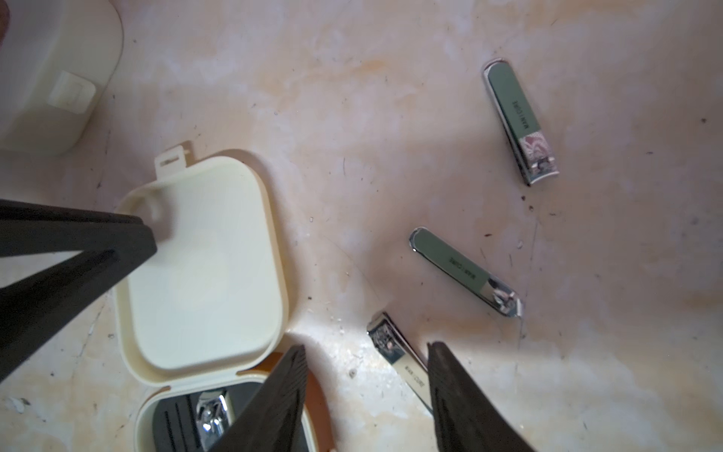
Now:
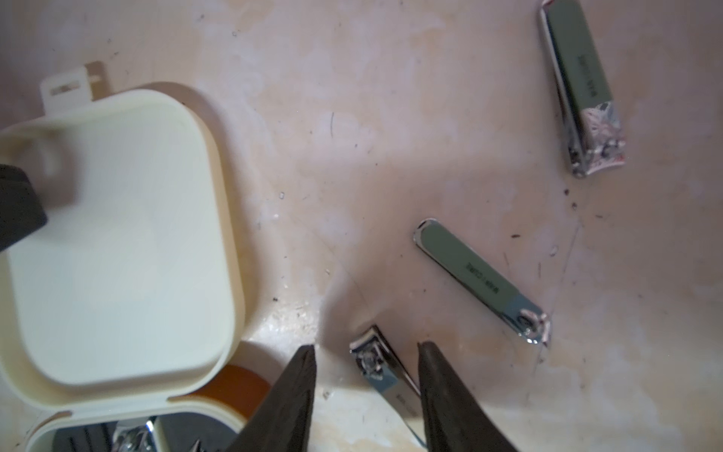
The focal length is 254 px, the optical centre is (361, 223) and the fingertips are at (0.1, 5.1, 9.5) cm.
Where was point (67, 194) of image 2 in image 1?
[166, 232]
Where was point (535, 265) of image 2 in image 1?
[506, 257]
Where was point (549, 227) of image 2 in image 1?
[514, 226]
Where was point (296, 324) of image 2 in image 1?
[326, 316]
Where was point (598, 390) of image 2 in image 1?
[576, 360]
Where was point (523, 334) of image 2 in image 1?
[500, 310]
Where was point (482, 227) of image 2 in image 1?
[461, 230]
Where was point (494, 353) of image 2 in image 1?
[483, 332]
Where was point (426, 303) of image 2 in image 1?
[424, 293]
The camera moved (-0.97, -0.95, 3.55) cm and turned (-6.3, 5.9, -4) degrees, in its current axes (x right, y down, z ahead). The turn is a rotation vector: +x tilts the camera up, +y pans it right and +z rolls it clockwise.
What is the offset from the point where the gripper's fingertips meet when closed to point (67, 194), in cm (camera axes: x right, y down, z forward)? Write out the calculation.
Same point in image 1: (166, 232)
Lens distortion: small
Without the rotation = (166, 232) rotated by (6.3, -5.9, 4) degrees = (120, 188)
Shift in x = 120 - 67 = 53 px
Pixels from centre = 120 - 361 = -241 px
Depth = (focal length * move right - pixels from centre * move ahead) / shift = (254 * (-0.97) - (-241) * 3.55) / 53 = (-246.38 - (-855.55)) / 53 = 609.17 / 53 = 11.5 cm
Right of the camera = (x - centre x) * depth / focal length = (67 - 361) * 11.5 / 254 = -13.3 cm
Down from the camera = (y - centre y) * depth / focal length = (194 - 223) * 11.5 / 254 = -1.3 cm
From the fingertips = (right, down, depth) - fingertips = (-13.3, -1.3, 11.5) - (0.1, 5.1, 9.5) = (-13.4, -6.4, 2.0) cm
Between the fingers? no
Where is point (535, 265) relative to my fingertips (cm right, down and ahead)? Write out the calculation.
Same point in image 1: (506, 257)
Lens distortion: small
Without the rotation = (506, 257) rotated by (6.3, -5.9, 4) degrees = (470, 236)
Shift in x = 470 - 535 = -65 px
Pixels from centre = 470 - 361 = 109 px
Depth = (focal length * move right - pixels from centre * move ahead) / shift = (254 * (-0.97) - 109 * 3.55) / (-65) = (-246.38 - 386.95) / (-65) = -633.33 / (-65) = 9.7 cm
Right of the camera = (x - centre x) * depth / focal length = (535 - 361) * 9.7 / 254 = 6.6 cm
Down from the camera = (y - centre y) * depth / focal length = (265 - 223) * 9.7 / 254 = 1.6 cm
From the fingertips = (right, down, depth) - fingertips = (6.6, 1.6, 9.7) - (0.1, 5.1, 9.5) = (6.5, -3.5, 0.2) cm
Between the fingers? no
